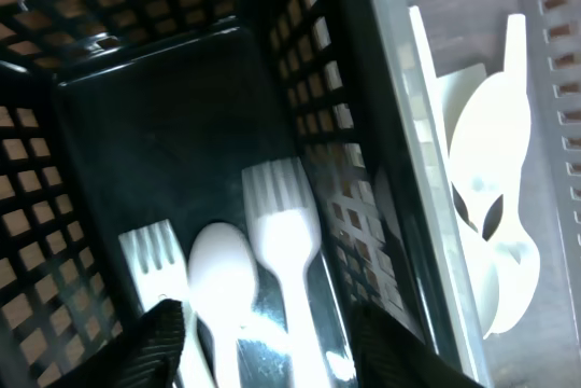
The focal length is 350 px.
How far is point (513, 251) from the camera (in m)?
0.184
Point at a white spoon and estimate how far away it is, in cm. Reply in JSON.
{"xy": [221, 260], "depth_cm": 16.3}
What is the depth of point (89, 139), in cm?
16.0
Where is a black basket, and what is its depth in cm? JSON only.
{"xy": [101, 106], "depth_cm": 15.9}
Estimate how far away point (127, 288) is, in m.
0.168
